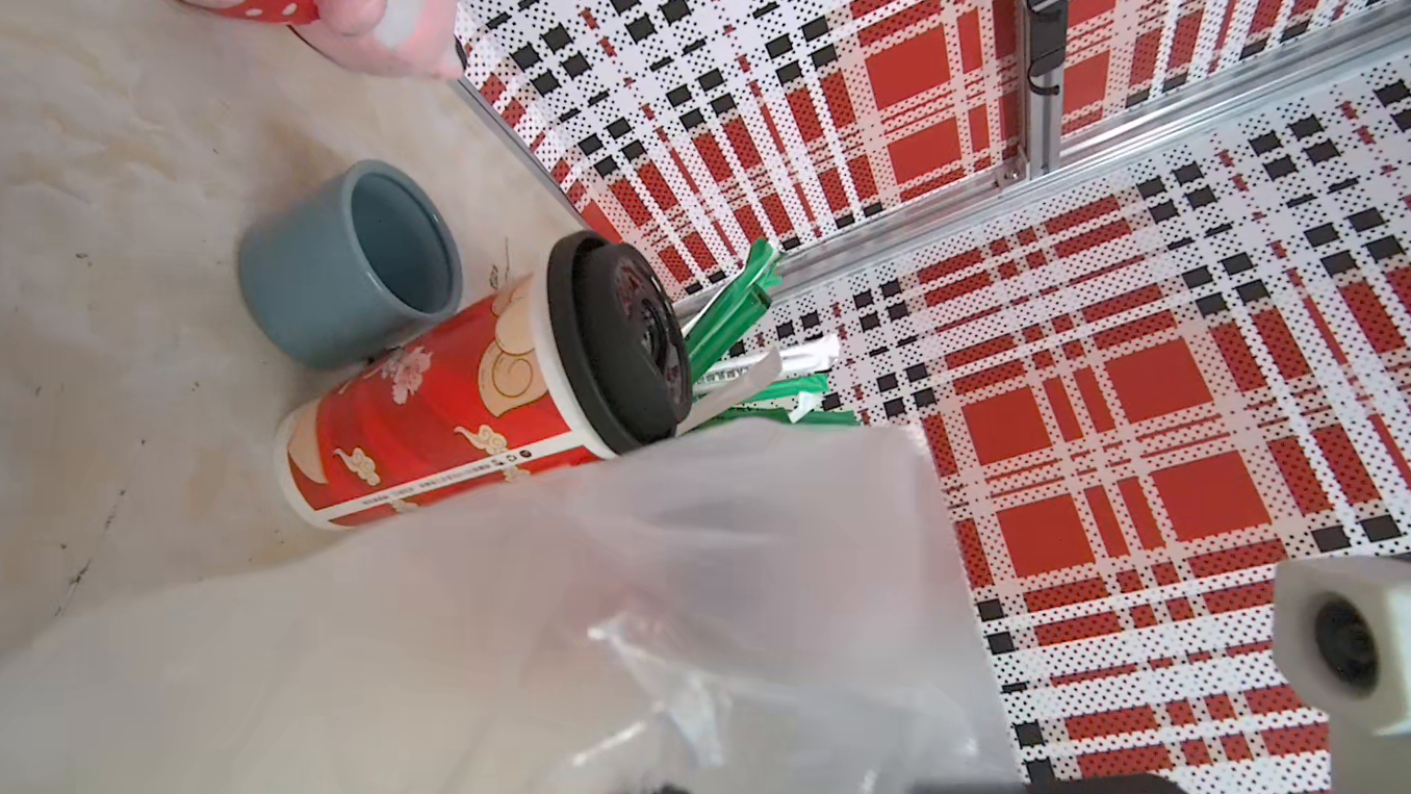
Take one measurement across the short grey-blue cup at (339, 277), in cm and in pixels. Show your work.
Real span ~ 9.9 cm
Endpoints: (260, 326), (440, 217)
Apparent span = sqrt((440 - 260)**2 + (326 - 217)**2) = 210 px
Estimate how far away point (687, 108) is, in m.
0.693
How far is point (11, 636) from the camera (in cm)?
21.7
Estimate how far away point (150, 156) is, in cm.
30.5
